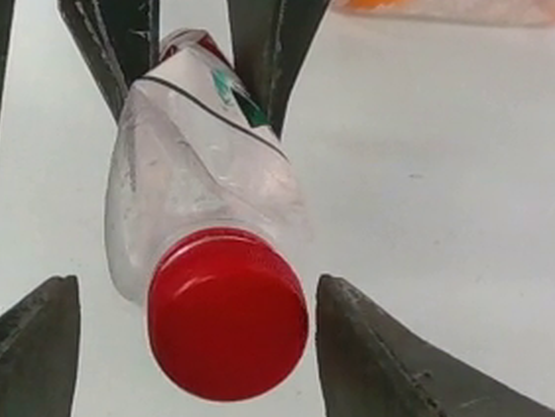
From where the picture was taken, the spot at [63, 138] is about 39 cm away.
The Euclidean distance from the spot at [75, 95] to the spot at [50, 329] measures 31 cm.
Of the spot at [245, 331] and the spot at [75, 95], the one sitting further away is the spot at [75, 95].
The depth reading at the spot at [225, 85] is 23 cm.
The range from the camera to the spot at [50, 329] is 11 cm.
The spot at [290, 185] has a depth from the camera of 22 cm.
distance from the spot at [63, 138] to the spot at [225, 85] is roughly 18 cm
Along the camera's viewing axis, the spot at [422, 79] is 48 cm out.
